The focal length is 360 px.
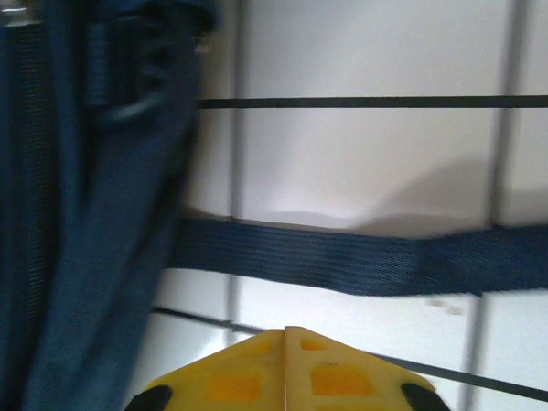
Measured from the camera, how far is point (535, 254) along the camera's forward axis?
0.12 metres

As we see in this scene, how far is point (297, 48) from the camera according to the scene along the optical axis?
5.65 inches

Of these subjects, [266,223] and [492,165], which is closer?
[492,165]

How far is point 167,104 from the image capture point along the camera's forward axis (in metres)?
0.12

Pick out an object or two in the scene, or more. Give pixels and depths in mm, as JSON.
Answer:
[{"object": "dark strap", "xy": [368, 262], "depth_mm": 137}, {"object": "bag", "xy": [66, 229], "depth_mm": 129}]

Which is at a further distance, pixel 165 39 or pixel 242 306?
pixel 242 306

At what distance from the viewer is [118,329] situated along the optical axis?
0.498ft

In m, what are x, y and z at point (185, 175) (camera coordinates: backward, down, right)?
(-0.164, -0.014, -0.040)

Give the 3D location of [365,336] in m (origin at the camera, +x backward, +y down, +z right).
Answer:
(-0.144, 0.053, 0.037)

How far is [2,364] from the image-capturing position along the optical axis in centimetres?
13.8

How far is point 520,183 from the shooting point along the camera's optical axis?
120 millimetres

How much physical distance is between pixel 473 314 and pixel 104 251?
5.34 inches

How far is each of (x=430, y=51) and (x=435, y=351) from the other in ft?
0.36

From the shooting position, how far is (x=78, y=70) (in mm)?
117

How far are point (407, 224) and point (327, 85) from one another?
2.41 inches

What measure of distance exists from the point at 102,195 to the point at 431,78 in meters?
0.12

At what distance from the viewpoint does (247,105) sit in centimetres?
15.3

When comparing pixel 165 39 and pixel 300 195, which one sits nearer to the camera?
pixel 165 39
